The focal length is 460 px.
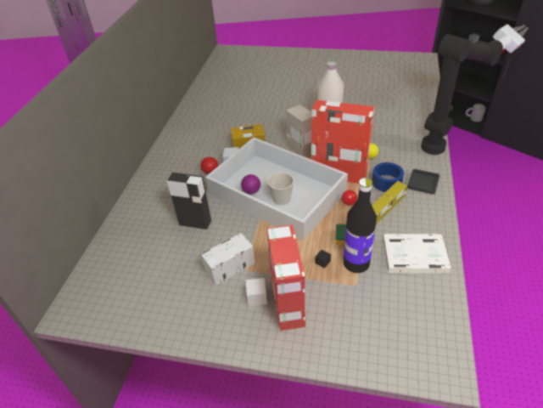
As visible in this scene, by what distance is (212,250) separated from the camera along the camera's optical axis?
1.27 m

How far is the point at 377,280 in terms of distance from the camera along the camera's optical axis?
1259 millimetres

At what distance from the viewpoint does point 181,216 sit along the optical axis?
141.7 centimetres

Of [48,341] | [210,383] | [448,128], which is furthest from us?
[210,383]

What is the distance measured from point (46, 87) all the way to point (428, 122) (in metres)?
1.19

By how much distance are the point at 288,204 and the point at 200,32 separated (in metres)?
1.10

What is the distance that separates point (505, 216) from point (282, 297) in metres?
1.64

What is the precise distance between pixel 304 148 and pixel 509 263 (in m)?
1.12

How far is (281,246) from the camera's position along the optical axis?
1086 millimetres

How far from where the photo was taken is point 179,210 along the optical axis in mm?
1401

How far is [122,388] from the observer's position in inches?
67.71

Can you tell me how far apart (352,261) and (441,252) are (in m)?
0.26

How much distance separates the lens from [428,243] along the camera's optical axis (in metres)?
1.31

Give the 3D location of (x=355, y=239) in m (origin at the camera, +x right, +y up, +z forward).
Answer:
(0.218, -0.091, 1.189)

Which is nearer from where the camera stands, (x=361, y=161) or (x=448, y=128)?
(x=361, y=161)

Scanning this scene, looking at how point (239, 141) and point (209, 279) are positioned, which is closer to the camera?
point (209, 279)

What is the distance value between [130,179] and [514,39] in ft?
4.75

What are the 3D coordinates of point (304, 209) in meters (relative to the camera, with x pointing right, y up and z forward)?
(0.104, -0.018, 1.471)

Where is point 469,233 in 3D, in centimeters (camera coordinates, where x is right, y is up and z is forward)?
(93.9, -13.9, 218.5)

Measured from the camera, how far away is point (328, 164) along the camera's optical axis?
1534 mm

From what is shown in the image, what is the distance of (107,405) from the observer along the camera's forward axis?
162.5 centimetres

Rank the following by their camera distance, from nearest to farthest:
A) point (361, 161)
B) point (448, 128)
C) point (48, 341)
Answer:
1. point (48, 341)
2. point (361, 161)
3. point (448, 128)

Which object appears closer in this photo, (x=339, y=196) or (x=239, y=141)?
(x=339, y=196)
